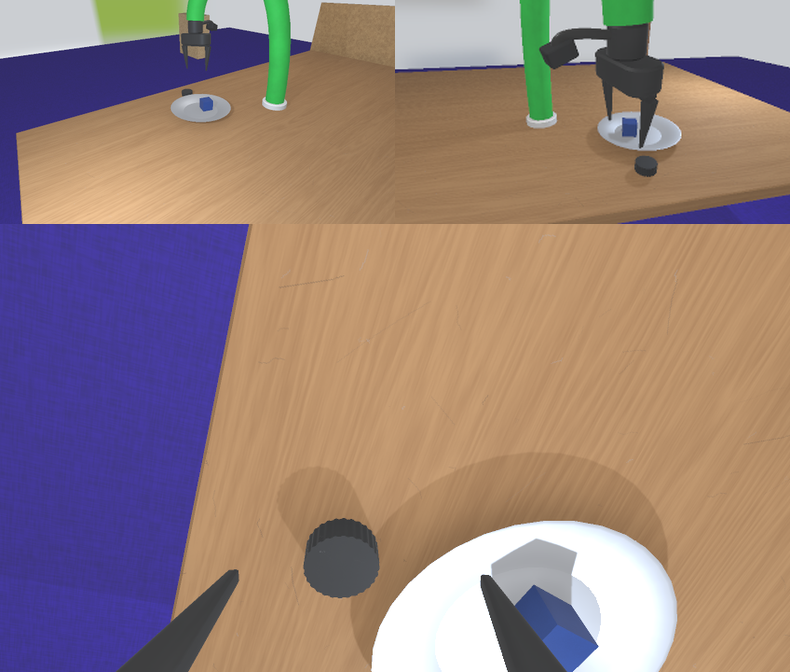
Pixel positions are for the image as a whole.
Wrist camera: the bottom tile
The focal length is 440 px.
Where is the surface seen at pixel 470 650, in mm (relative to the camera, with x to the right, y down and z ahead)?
(55, 147, 321)

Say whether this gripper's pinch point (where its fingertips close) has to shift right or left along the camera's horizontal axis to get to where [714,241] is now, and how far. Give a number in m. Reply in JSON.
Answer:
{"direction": "right", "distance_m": 0.182}

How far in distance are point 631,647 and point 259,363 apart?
32.6 centimetres

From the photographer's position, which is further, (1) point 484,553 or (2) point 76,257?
(2) point 76,257

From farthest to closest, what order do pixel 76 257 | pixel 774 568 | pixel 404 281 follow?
pixel 76 257 → pixel 774 568 → pixel 404 281

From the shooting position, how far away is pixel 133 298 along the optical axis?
0.820 m

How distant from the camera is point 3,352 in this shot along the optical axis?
2.730 ft

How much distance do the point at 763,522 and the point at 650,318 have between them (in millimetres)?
181

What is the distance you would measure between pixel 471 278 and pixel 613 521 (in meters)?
0.187

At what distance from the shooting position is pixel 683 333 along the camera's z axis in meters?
0.250

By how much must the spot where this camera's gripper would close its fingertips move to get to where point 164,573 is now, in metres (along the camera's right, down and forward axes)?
(-0.538, 0.249, 0.879)

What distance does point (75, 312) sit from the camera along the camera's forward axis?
0.819 meters

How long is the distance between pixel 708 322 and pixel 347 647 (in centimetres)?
30.8

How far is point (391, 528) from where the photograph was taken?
10.99 inches

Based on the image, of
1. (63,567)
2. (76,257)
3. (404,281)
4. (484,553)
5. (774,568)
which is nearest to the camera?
(404,281)

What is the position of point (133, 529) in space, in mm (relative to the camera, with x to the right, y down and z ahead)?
(-596, 185, 999)

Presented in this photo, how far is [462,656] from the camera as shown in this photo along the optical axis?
0.322 meters

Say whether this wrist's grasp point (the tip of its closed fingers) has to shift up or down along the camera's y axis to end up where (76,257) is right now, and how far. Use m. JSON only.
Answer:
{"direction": "up", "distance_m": 0.390}

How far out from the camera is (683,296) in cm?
24.2

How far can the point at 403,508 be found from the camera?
27.4 centimetres

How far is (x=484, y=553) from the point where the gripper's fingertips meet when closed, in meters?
0.127

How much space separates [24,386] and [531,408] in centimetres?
101.0

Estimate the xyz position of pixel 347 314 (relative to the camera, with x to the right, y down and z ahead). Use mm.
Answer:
(-25, -69, 227)

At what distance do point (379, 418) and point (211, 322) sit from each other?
72.8 cm

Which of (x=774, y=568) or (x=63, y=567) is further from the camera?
(x=63, y=567)

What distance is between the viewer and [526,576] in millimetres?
300
